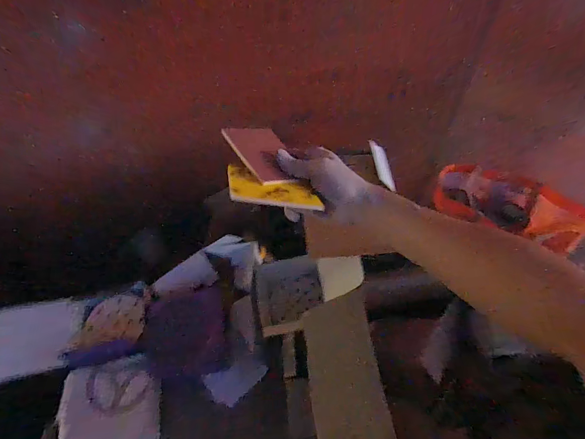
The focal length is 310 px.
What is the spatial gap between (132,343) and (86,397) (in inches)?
5.01

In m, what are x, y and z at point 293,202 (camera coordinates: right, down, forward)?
(0.001, -0.018, 0.345)

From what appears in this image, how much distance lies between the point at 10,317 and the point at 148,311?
0.302m

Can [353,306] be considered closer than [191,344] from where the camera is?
Yes

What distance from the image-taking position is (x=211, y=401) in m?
0.715

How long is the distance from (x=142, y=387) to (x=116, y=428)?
0.272 ft

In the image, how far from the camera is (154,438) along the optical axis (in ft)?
2.198

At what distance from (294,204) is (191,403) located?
61.8cm

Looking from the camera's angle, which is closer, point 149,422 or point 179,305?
point 149,422

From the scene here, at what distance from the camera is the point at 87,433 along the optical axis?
0.629 meters

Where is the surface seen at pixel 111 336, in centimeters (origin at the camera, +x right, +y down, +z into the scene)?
(-42.2, 27.2, 73.0)

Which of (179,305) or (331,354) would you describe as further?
(179,305)

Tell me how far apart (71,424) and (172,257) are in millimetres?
398

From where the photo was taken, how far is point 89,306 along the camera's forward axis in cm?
76.4

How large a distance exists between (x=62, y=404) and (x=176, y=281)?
1.081ft

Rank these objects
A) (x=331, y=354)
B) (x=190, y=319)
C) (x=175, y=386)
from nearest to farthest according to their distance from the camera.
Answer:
(x=331, y=354)
(x=175, y=386)
(x=190, y=319)

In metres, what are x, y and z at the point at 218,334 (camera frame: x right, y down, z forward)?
(-0.189, 0.291, 0.795)

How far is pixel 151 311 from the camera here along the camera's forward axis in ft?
2.563

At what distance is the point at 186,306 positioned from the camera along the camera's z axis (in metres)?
0.818

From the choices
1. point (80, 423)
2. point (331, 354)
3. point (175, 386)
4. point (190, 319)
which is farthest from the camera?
point (190, 319)

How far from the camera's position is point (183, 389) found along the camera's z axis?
2.384 ft

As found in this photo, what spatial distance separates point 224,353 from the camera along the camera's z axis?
762 millimetres

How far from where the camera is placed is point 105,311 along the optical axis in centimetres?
75.3
